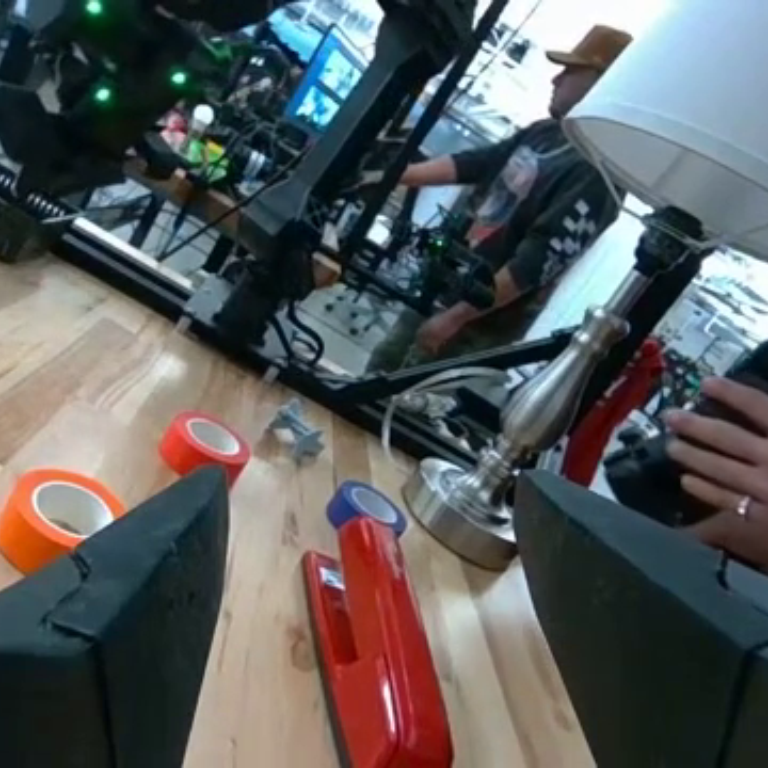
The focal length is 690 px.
Tell me the sideways offset of the orange tape roll at x=62, y=504 relative to the end effector.
A: right by 14 centimeters B: left by 14 centimeters
B
how far do I still have to push forward to be even with the stapler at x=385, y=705
A: 11 centimeters B: 17 centimeters
B
Looking through the wrist camera, do I go up or down to face the stapler head-on?
A: down B: up
A
What's the forward offset of the orange tape roll at x=62, y=504 from the fingertips along the tool axis?
A: 42 centimeters B: 23 centimeters C: 12 centimeters D: 6 centimeters
B
Should you shift left or right to be lined up with the stapler?
A: right B: left
A
